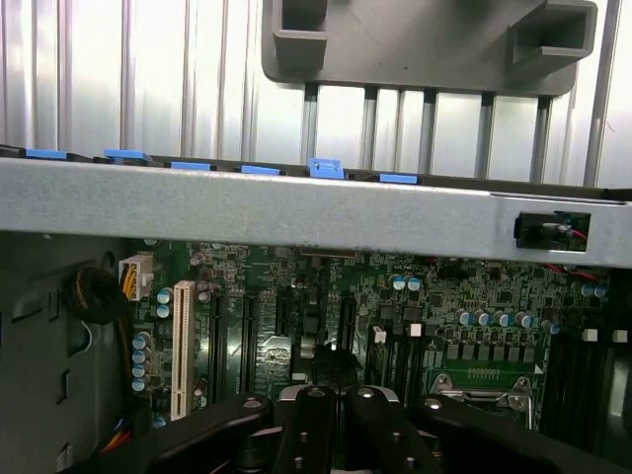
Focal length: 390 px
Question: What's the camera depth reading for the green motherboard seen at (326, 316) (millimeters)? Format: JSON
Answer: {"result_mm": 248}

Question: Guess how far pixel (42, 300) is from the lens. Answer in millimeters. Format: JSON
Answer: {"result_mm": 168}

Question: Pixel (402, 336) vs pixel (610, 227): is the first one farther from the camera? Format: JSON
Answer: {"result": true}

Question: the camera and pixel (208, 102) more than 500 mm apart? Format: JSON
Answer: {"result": false}

